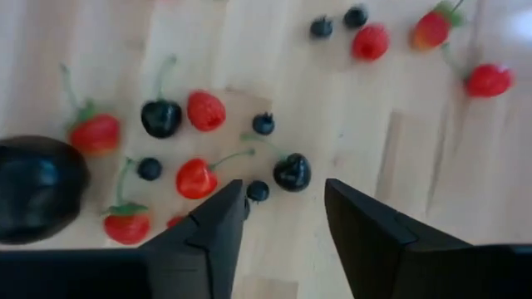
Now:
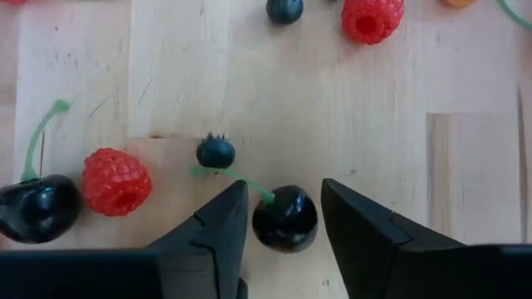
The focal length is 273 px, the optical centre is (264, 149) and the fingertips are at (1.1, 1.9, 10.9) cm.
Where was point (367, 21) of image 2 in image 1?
[367, 48]
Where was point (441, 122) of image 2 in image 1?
[397, 120]
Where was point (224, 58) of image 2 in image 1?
[278, 50]
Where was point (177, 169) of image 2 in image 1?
[239, 115]
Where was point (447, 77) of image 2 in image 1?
[407, 91]
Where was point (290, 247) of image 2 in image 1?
[291, 188]
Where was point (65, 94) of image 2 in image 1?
[176, 51]
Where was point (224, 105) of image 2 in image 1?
[273, 80]
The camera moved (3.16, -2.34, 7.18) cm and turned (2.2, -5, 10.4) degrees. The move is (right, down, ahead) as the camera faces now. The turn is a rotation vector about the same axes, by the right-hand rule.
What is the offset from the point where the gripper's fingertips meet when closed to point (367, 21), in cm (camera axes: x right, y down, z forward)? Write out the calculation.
Match in image 1: (367, 48)
Lens distortion: small
Corrected for the turn = (367, 48) rotated by (-2.2, 5, -10.4) degrees = (374, 37)
Shift in y = 37 - 21 = 16 px
Pixels from centre = 37 - 149 = -112 px
Depth = (focal length * move down - pixels from centre * move ahead) / shift = (273 * (-2.34) - (-112) * 7.18) / 16 = (-638.82 - (-804.16)) / 16 = 165.34 / 16 = 10.3 cm
Right of the camera = (x - centre x) * depth / focal length = (367 - 264) * 10.3 / 273 = 3.9 cm
Down from the camera = (y - centre y) * depth / focal length = (21 - 149) * 10.3 / 273 = -4.8 cm
From the fingertips = (right, down, depth) - fingertips = (3.9, -4.8, 10.3) - (1.1, 1.9, 10.9) = (2.8, -6.7, -0.6) cm
Between the fingers? no
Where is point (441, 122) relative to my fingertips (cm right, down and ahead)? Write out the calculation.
Match in image 1: (397, 120)
Lens distortion: small
Corrected for the turn = (397, 120) rotated by (-2.2, 5, -10.4) degrees = (420, 103)
Shift in x = 420 - 441 = -21 px
Pixels from centre = 420 - 264 = 156 px
Depth = (focal length * move right - pixels from centre * move ahead) / shift = (273 * 3.16 - 156 * 7.18) / (-21) = (862.68 - 1120.08) / (-21) = -257.4 / (-21) = 12.3 cm
Right of the camera = (x - centre x) * depth / focal length = (441 - 264) * 12.3 / 273 = 8.0 cm
Down from the camera = (y - centre y) * depth / focal length = (122 - 149) * 12.3 / 273 = -1.2 cm
From the fingertips = (right, down, depth) - fingertips = (8.0, -1.2, 12.3) - (1.1, 1.9, 10.9) = (6.9, -3.1, 1.4) cm
Between the fingers? no
